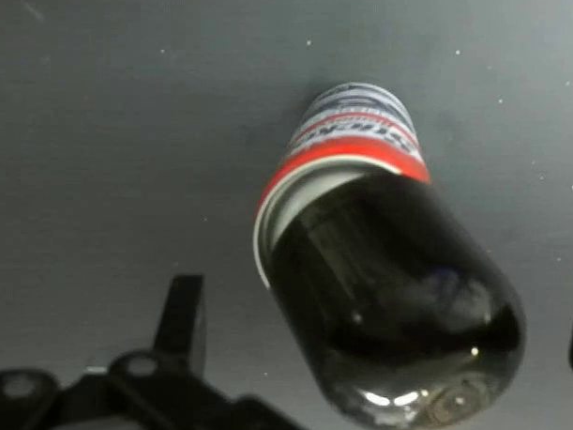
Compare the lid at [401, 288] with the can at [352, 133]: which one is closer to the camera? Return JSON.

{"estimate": "lid"}

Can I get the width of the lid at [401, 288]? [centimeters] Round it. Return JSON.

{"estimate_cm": 5}

